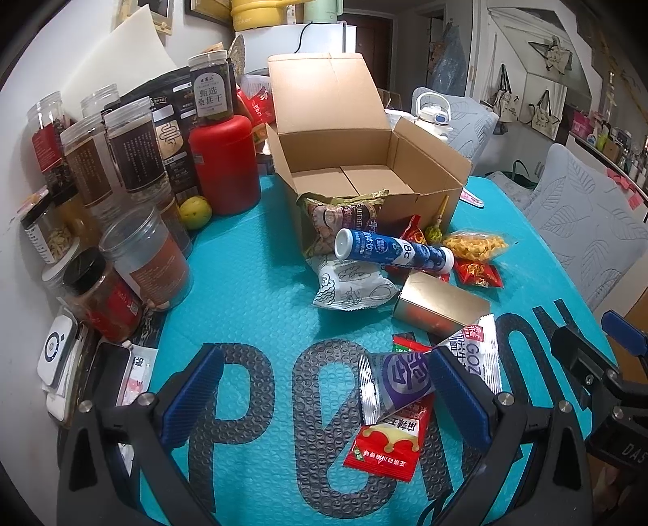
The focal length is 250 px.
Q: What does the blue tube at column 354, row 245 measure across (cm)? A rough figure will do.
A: 3 cm
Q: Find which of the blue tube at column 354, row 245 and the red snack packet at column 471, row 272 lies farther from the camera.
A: the red snack packet
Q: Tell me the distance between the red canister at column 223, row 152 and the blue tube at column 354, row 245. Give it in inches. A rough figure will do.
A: 10 in
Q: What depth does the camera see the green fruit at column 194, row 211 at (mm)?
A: 340 mm
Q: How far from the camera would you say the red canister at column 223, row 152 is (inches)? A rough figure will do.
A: 12 in
